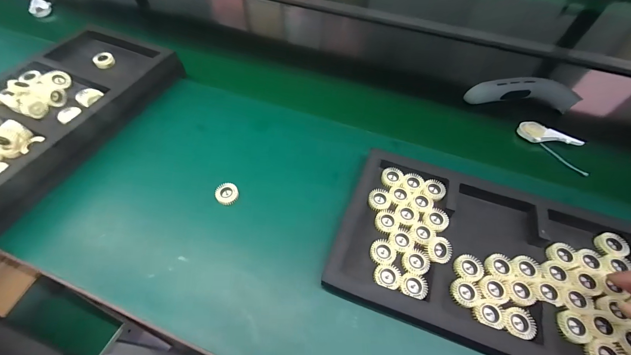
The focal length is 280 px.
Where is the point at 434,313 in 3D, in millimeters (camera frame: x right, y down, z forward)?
(128, 147, 302)

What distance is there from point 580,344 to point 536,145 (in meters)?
0.313

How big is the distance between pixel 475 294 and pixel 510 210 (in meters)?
0.131

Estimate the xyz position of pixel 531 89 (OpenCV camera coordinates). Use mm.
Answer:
(398, -162, 515)

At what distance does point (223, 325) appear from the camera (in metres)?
0.327

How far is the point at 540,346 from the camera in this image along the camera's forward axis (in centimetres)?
27.7

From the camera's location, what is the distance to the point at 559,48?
2.927ft

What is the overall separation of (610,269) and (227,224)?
467mm

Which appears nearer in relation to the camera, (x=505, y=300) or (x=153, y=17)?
(x=505, y=300)

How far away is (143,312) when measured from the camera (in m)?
0.331

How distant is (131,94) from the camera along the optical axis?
1.506 feet

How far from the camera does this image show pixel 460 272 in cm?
33.9

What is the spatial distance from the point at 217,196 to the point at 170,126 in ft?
0.576

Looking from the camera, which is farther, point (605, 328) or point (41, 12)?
point (41, 12)

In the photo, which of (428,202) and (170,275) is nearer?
(170,275)

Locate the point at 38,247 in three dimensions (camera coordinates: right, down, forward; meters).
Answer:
(-0.368, 0.093, 0.368)

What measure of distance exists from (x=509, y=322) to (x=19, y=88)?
0.771 m

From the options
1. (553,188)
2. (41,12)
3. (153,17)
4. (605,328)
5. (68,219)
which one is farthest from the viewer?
(153,17)

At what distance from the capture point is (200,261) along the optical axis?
36.2 cm

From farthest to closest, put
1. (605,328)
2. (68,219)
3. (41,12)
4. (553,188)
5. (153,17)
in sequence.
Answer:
(153,17) → (41,12) → (553,188) → (68,219) → (605,328)

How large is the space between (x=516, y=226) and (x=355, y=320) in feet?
0.804

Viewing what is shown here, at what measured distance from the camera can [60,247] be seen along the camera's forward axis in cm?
37.1

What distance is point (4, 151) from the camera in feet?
1.299
